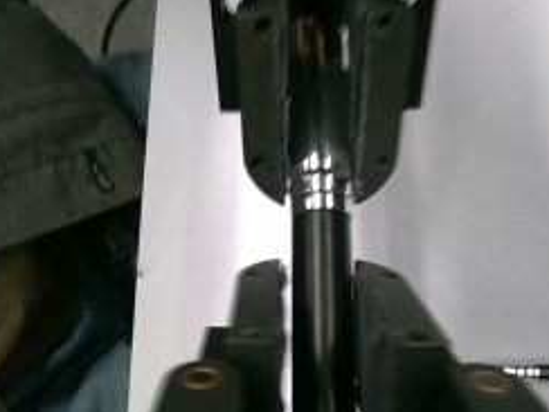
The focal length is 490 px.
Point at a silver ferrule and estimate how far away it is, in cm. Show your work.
Position in the image: (318, 178)
Opposite edges: (291, 183), (349, 183)
Apparent size = 349 − 291 = 58 px
Actual size ≈ 1.2 cm
Depth = focal length × actual size / apparent size = 490 × 1.2 / 58 = 10.1 cm
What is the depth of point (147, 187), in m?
0.208
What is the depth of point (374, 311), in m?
0.085
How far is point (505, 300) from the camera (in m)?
0.191
